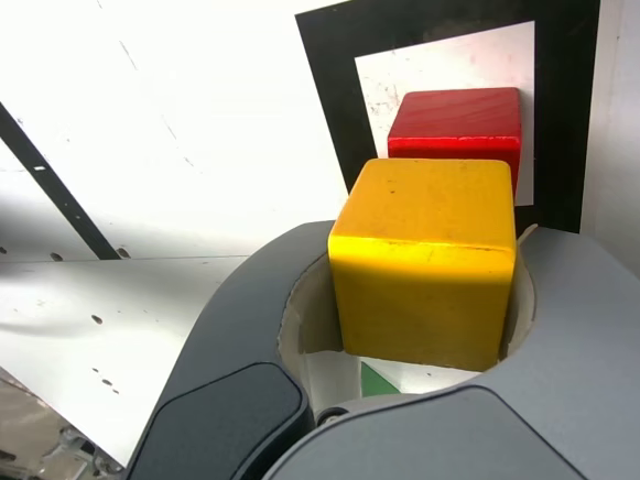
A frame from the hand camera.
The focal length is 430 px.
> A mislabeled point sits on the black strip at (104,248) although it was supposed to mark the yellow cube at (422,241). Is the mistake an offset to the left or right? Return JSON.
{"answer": "left"}
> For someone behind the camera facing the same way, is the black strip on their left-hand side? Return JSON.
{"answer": "yes"}
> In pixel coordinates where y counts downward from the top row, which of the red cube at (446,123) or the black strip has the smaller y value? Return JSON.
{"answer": "the red cube"}
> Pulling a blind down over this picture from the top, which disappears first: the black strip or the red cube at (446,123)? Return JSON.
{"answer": "the red cube"}
